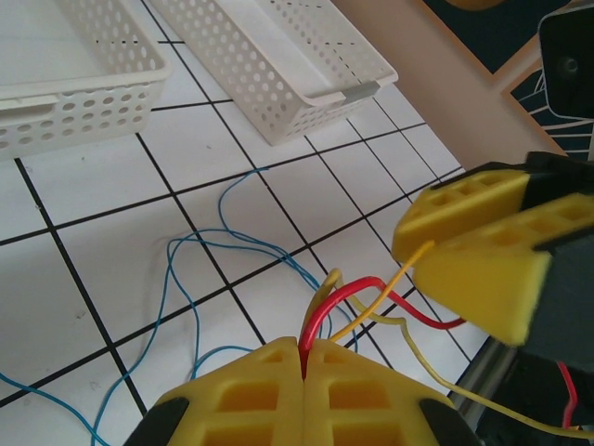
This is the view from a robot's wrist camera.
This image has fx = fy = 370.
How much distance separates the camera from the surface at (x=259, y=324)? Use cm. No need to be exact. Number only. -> 31
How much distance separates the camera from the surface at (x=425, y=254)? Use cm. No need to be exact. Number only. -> 13
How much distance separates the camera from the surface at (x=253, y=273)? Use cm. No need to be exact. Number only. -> 33
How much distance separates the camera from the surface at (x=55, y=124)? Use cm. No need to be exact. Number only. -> 27
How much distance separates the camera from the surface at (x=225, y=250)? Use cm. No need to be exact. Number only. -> 33
